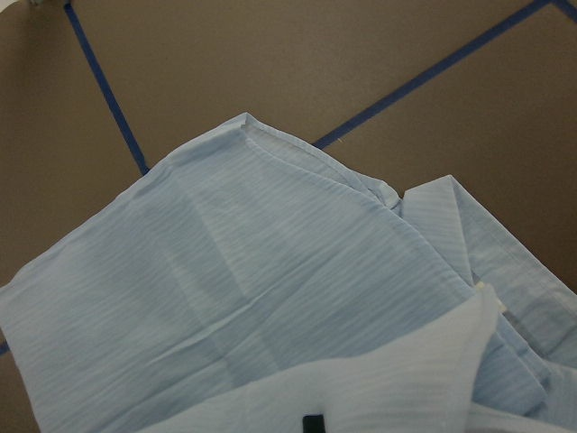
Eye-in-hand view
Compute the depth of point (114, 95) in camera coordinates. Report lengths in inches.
17.5 inches
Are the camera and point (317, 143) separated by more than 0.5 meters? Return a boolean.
false
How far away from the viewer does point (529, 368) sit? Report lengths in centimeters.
27.8 centimeters
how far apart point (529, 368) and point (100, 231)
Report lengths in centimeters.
36.7 centimeters
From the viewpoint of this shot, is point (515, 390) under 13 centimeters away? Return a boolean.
false
